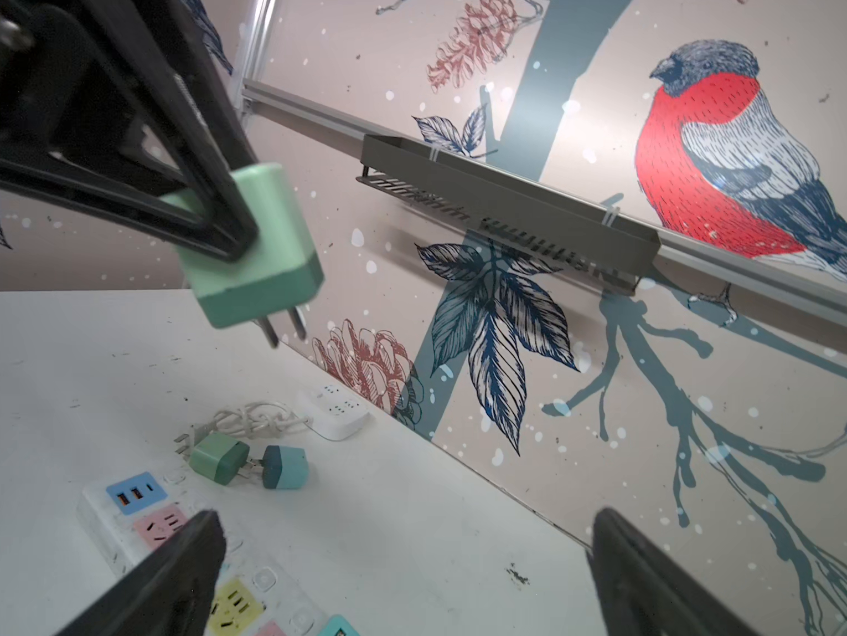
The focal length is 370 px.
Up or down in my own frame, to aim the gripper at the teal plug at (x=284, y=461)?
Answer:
down
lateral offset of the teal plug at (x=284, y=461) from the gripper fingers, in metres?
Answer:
left by 0.135 metres
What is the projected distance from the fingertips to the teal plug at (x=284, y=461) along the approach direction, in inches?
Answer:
9.7 inches
